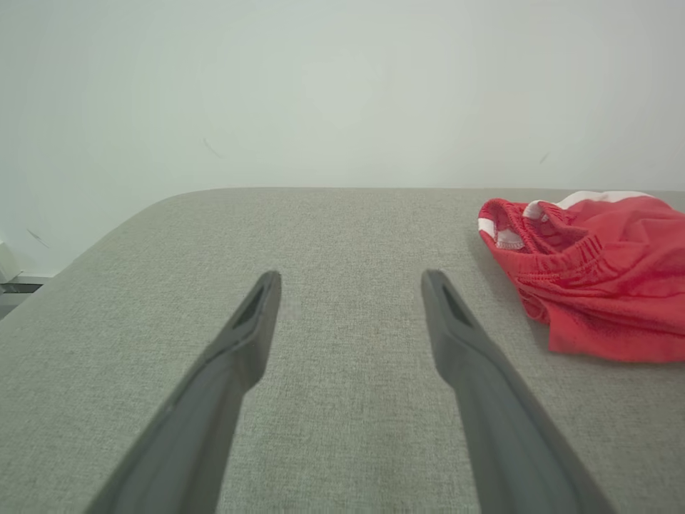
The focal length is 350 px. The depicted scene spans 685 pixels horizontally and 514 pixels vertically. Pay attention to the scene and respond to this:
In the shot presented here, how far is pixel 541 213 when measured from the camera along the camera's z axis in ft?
0.89

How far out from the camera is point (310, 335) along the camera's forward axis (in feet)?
0.78

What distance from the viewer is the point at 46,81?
0.61 metres

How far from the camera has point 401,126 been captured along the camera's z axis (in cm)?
59.8

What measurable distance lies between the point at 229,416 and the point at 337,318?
17.7 cm

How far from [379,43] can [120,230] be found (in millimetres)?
460

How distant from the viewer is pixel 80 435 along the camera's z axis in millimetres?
191

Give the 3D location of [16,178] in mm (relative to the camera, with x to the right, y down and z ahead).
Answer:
(-681, -164, 709)

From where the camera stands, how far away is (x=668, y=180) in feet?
1.93

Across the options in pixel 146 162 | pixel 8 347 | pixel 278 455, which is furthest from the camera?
pixel 146 162

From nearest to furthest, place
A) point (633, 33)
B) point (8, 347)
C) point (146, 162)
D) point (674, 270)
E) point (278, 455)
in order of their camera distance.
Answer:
1. point (278, 455)
2. point (674, 270)
3. point (8, 347)
4. point (633, 33)
5. point (146, 162)

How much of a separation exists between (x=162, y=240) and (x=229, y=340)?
340 millimetres

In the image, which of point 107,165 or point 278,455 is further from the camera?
point 107,165

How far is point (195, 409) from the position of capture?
0.210ft

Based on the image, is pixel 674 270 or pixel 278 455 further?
pixel 674 270

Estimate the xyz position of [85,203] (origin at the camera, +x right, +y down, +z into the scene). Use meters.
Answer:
(-0.539, -0.112, 0.723)

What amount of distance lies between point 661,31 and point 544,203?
48.7 cm

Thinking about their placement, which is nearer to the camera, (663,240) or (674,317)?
(674,317)

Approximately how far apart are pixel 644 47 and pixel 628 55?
24 millimetres

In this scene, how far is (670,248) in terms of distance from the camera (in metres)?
0.22

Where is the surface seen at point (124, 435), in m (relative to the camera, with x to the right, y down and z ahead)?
(-0.124, 0.102, 0.190)

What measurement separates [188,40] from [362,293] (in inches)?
21.66

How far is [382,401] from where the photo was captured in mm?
196
